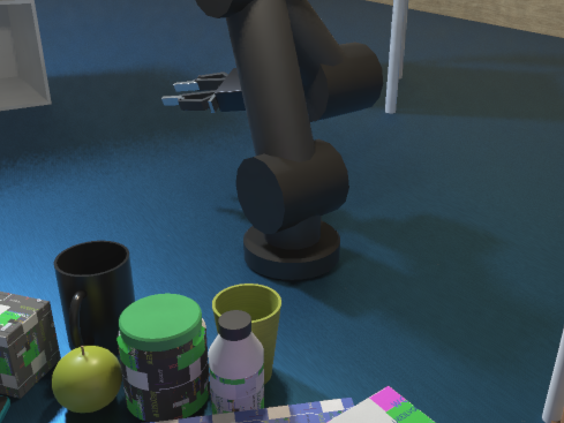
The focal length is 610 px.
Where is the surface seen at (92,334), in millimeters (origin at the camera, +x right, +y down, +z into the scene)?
(-207, 136, 691)

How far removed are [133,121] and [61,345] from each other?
2.783 ft

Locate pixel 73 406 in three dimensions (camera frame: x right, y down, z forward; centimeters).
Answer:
(-20.0, 18.7, 60.5)

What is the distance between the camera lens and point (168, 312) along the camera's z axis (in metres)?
0.606

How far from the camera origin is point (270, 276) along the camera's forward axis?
33.49 inches

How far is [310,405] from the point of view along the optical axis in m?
0.591

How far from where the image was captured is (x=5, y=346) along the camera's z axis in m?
0.622

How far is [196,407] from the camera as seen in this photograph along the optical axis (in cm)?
62.0

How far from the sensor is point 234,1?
0.757 m

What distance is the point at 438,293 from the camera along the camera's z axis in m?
0.820

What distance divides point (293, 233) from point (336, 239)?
0.074 m

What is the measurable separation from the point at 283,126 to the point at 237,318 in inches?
12.48

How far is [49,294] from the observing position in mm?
824
